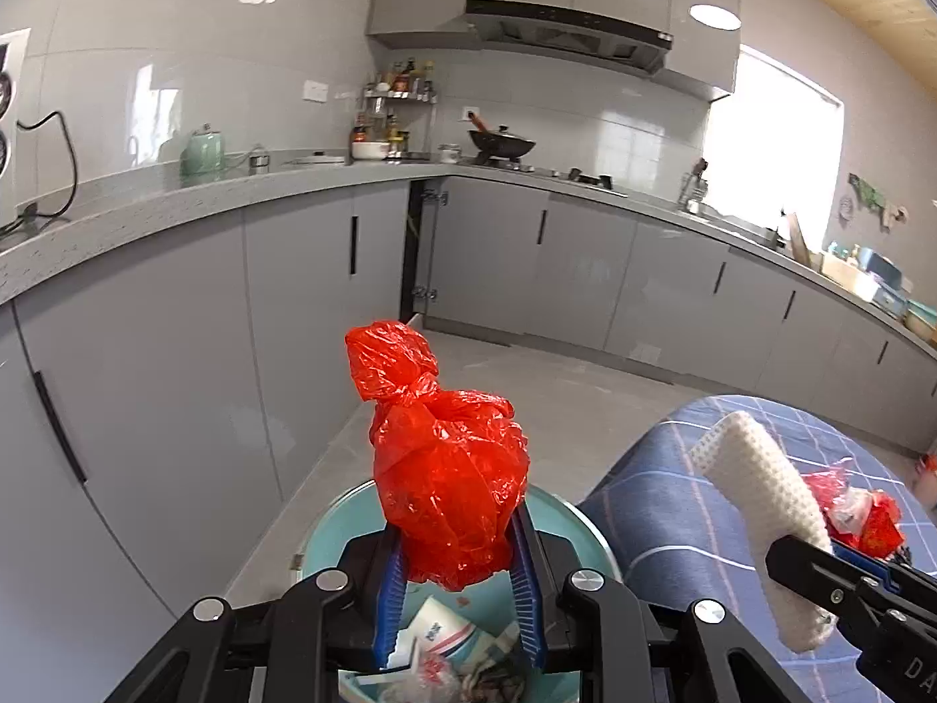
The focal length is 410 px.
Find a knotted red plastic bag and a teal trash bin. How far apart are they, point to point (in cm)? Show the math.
Knotted red plastic bag: pixel (446, 457), depth ≈ 9.7 cm
Teal trash bin: pixel (323, 537), depth ≈ 26.9 cm
Difference in the image plane ≈ 12.3 cm
Depth difference = 26.9 - 9.7 = 17.2 cm
Straight-line distance = √(difference in the image plane² + depth difference²) = √(12.3² + 17.2²) = 21.1 cm
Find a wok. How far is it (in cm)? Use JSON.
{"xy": [502, 141], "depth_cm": 153.7}
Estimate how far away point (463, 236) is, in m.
1.651
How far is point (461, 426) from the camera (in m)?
0.109
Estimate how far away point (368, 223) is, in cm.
98.2
